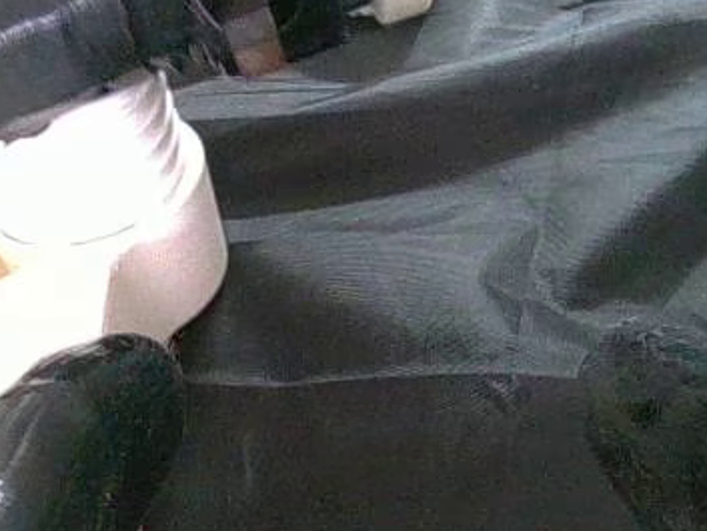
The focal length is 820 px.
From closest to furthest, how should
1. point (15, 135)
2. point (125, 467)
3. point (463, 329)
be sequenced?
point (125, 467) → point (15, 135) → point (463, 329)

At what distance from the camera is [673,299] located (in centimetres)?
21.2

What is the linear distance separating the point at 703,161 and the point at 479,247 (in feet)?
0.248

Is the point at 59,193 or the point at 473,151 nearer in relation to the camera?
the point at 59,193

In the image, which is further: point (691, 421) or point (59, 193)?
point (59, 193)

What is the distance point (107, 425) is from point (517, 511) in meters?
0.120

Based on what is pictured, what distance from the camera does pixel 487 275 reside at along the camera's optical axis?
222 millimetres

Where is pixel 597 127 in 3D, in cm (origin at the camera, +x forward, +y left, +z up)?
(26.4, -7.7, 4.3)

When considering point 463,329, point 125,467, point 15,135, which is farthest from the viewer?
point 463,329

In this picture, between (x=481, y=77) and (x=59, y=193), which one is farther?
(x=481, y=77)

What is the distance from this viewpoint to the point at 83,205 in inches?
6.58

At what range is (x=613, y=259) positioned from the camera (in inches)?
8.76

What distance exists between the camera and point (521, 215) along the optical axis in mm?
238

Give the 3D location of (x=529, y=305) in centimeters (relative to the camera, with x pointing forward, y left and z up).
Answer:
(21.2, -4.5, -1.1)

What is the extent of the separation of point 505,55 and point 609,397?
0.216 metres

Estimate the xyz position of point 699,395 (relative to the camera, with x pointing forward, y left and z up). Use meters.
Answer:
(0.078, -0.033, -0.012)

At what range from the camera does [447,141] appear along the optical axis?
0.262 metres

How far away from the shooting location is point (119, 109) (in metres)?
0.151

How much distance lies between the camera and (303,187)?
0.254 metres

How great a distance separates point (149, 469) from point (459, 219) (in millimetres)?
167

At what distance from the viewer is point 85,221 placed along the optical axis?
17.1cm

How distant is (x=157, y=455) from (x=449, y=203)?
16.8 centimetres

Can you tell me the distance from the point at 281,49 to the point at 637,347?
0.288ft
